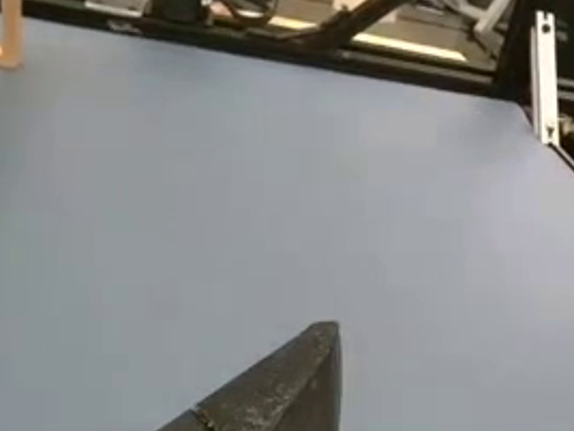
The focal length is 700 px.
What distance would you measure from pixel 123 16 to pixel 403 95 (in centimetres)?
28.3

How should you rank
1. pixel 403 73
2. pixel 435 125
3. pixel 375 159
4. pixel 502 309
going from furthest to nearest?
pixel 403 73, pixel 435 125, pixel 375 159, pixel 502 309

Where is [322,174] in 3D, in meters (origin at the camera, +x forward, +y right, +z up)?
(0.522, 0.028, 0.030)

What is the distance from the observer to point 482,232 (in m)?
0.49

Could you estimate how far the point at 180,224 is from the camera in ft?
1.40

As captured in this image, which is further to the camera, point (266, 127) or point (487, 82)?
point (487, 82)

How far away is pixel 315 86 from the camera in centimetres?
68.9

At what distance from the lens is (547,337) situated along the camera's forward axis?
388 mm

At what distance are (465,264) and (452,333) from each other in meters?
0.08

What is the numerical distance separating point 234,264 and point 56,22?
15.81 inches

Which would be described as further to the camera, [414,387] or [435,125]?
[435,125]

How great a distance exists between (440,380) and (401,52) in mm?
506

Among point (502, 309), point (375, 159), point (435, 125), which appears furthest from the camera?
point (435, 125)

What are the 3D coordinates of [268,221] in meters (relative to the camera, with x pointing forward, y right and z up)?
(0.448, -0.010, -0.004)

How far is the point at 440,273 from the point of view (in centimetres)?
43.0

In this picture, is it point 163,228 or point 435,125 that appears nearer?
point 163,228

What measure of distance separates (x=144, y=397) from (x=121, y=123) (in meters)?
0.28

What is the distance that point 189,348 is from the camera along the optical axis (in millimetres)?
334

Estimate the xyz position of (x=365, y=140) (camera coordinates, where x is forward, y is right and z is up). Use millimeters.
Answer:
(594, 68, 64)

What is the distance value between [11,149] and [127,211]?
0.10 metres

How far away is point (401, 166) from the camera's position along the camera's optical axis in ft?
1.84

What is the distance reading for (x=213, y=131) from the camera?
21.62 inches

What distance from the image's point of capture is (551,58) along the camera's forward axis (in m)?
0.72
